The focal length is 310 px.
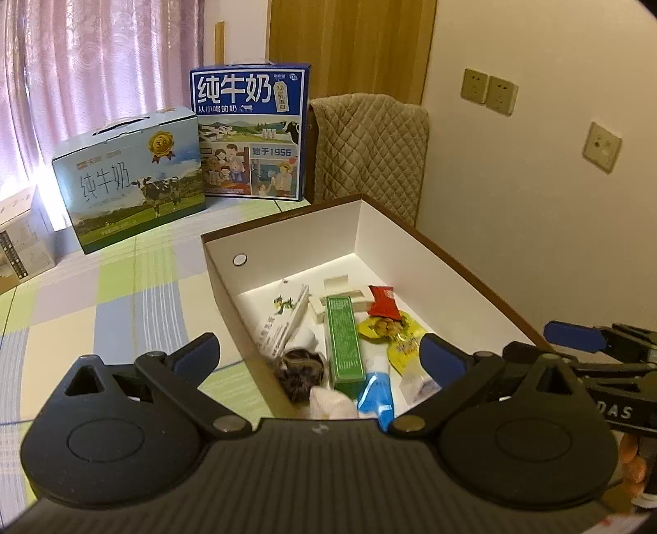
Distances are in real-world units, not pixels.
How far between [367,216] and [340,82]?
0.42 meters

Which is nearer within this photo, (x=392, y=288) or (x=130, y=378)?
(x=130, y=378)

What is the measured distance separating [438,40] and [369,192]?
512 mm

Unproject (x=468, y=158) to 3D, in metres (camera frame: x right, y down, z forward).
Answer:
(0.408, -0.285, 0.750)

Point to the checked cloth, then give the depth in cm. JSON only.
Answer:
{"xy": [102, 296], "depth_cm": 38.5}

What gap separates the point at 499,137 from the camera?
643mm

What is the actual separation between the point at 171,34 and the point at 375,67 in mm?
909

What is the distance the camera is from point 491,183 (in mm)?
713

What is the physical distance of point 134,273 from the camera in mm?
429

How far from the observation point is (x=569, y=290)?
1.901 feet

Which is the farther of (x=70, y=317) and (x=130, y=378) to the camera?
(x=70, y=317)

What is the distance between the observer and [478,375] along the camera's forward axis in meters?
0.08

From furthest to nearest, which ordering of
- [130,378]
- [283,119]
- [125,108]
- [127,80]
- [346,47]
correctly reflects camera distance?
1. [125,108]
2. [127,80]
3. [346,47]
4. [283,119]
5. [130,378]

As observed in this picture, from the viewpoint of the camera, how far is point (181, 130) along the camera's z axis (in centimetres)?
44.9

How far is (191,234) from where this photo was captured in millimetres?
513

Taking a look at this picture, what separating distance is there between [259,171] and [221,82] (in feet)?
0.64

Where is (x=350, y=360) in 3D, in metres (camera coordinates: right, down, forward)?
(0.029, 0.098, 0.292)

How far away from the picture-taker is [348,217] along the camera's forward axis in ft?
1.47
